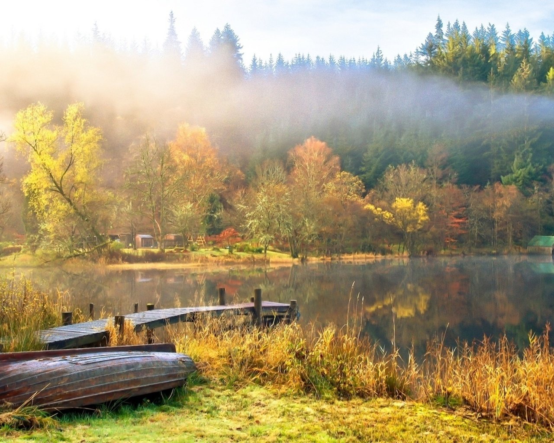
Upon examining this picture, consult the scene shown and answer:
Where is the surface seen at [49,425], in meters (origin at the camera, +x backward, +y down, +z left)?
(-5.02, 1.80, 2.01)

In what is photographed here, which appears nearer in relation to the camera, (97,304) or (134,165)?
(97,304)

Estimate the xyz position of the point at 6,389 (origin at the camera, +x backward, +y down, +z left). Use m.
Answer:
(-5.13, 1.51, 2.44)

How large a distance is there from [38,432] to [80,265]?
2937 cm

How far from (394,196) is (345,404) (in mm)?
44661

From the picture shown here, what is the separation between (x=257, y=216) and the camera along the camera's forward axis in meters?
40.3

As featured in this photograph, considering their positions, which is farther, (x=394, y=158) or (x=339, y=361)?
(x=394, y=158)

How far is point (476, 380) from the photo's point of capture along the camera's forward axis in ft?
21.3

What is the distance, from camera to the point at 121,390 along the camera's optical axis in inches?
226

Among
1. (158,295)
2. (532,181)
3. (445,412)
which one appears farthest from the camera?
(532,181)

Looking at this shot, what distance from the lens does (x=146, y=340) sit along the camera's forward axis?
9.20 m

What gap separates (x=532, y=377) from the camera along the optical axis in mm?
6348

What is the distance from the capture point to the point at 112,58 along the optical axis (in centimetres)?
7106

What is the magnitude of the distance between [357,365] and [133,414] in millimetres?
3009

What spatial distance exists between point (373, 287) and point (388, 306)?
5.15m

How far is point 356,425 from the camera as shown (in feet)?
18.5

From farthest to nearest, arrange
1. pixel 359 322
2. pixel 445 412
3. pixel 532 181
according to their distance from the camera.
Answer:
pixel 532 181 → pixel 359 322 → pixel 445 412

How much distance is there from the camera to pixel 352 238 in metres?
45.3

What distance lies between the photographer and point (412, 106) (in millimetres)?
76625

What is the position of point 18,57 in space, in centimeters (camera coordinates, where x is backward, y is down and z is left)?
(-6562, -1893, 2981)

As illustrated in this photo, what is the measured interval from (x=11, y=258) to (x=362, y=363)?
3228 centimetres

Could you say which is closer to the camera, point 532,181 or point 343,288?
point 343,288

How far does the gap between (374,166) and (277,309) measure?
159 ft
